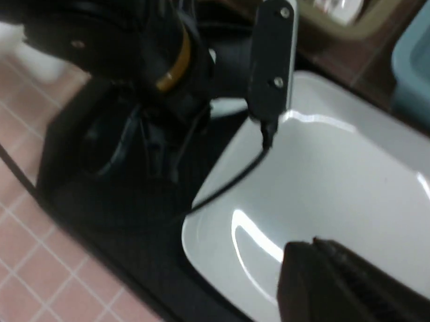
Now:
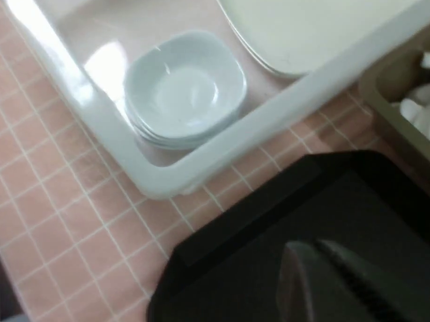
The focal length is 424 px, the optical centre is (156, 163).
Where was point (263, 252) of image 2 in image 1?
[132, 116]
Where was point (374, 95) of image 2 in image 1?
out of view
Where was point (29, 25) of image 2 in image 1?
out of view
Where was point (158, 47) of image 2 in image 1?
out of view
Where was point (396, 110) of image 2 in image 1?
out of view
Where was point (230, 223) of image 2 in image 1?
[95, 92]
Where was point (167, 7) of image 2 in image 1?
out of view
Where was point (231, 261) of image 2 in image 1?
[106, 131]
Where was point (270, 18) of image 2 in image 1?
out of view
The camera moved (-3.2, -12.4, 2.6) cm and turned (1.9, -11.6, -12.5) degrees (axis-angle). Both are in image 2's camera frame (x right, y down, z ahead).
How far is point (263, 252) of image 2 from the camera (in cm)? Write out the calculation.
In image 1: (132, 116)
Lens distortion: small
Corrected for the turn = (132, 116) rotated by (-1.9, 11.6, 12.5) degrees = (227, 135)
Parallax in y = 135 - 252 = -117 px
Pixels from centre = 135 - 163 = -28 px
Depth = (focal length × move down - pixels from centre × move ahead) / parallax = (424 × (-12.4) - (-28) × 2.6) / (-117) = (-5257.6 - (-72.8)) / (-117) = -5184.8 / (-117) = 44.3 cm
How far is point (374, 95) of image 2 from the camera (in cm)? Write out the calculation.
In image 1: out of view, so can't triangulate
Depth ≈ 38.3 cm
